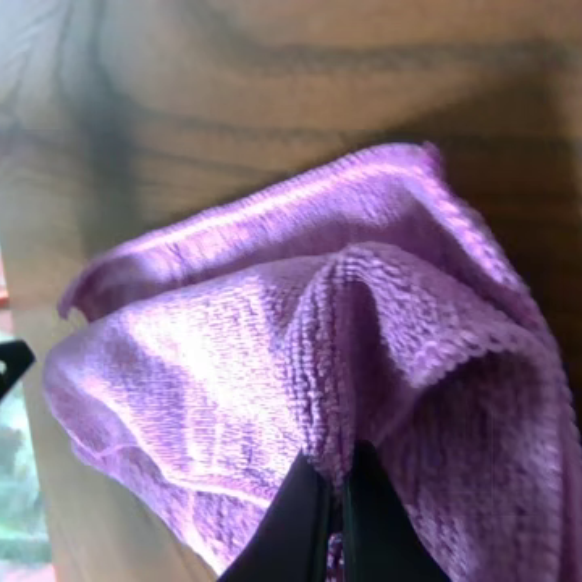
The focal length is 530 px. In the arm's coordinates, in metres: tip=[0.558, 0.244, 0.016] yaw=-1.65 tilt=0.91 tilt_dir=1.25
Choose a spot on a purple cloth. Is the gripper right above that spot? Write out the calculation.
Purple cloth: at (316, 320)
Where the gripper would land: (385, 455)
Gap right in the image ≈ -0.004 m
Gap up in the image ≈ 0.030 m
Image right, in the arm's axes = (cos(yaw), sin(yaw)) = (cos(-1.65), sin(-1.65)) = (-0.079, -0.997)
Image up, in the arm's axes = (-sin(yaw), cos(yaw)) = (0.997, -0.079)
Move = gap right × image right + gap up × image up = -0.004 × (-0.079, -0.997) + 0.030 × (0.997, -0.079) = (0.030, 0.002) m
Goal = tip + move = (0.558, 0.244) + (0.030, 0.002) = (0.588, 0.246) m
Distance to move = √(0.030² + 0.002²) = 0.030 m
Lined up (within 0.02 m)? 0.030 ≥ 0.02, so no
